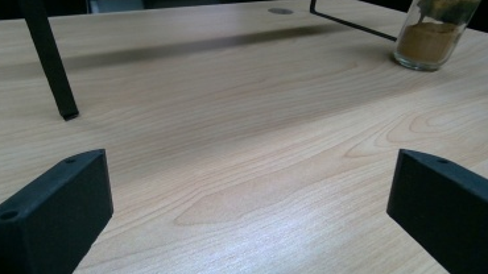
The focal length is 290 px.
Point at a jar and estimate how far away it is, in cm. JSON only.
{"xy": [435, 27], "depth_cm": 25.6}
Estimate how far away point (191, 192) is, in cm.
14.1
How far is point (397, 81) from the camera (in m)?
0.267
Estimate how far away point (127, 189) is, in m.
0.141
